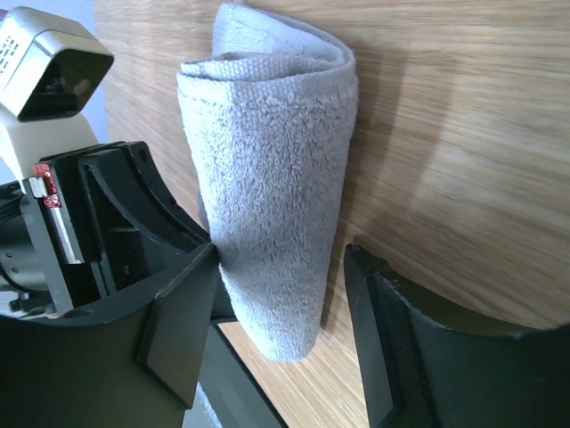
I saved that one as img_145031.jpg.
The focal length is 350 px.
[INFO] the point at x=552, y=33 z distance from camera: 8cm
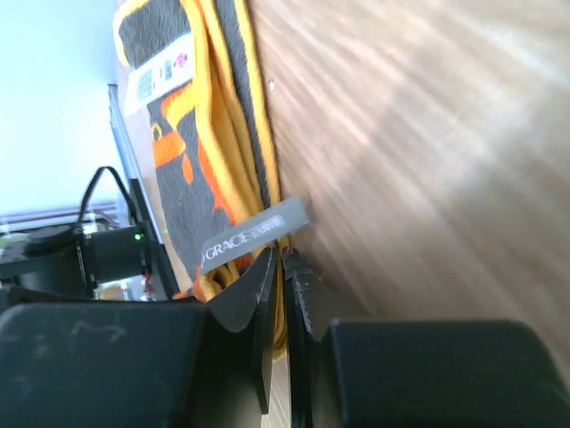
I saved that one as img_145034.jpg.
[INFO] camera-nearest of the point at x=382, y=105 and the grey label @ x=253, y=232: the point at x=382, y=105
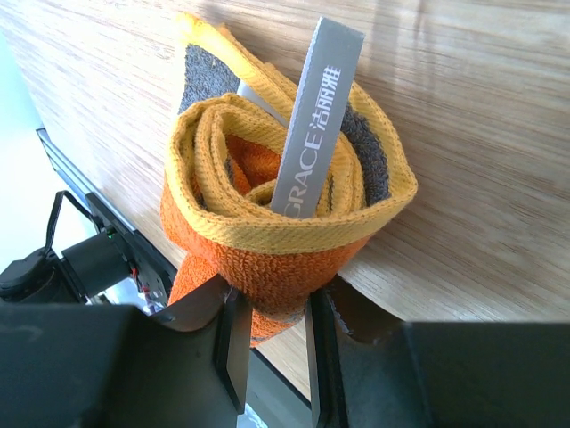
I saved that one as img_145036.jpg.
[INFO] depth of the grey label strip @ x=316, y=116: 8cm
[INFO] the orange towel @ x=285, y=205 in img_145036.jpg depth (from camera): 9cm
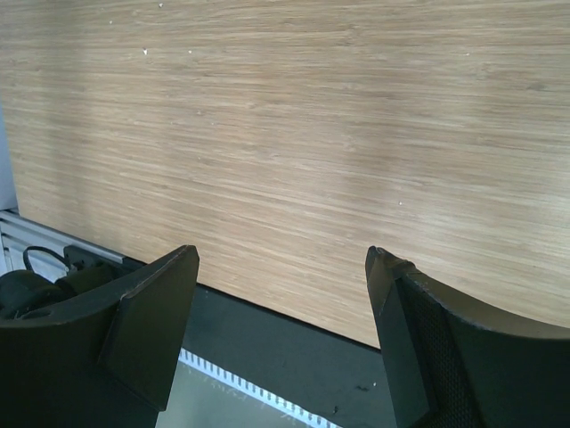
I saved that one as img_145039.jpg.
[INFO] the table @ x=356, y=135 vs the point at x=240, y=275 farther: the point at x=240, y=275
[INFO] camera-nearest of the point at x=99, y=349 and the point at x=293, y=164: the point at x=99, y=349
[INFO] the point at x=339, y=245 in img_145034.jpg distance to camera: 12cm
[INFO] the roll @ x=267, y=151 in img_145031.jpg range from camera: 11cm
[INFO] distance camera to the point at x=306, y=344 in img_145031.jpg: 17cm
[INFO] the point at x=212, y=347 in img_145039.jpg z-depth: 45cm
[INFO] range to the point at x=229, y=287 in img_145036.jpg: 10cm
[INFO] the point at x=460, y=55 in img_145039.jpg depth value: 25cm
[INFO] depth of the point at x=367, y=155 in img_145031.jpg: 14cm
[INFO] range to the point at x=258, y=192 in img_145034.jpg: 16cm
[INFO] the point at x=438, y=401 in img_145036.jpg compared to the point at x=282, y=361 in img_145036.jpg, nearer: the point at x=438, y=401 in img_145036.jpg
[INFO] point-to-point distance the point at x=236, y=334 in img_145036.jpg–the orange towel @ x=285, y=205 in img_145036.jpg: 3cm
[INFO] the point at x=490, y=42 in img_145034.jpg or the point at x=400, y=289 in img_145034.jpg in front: the point at x=490, y=42 in img_145034.jpg
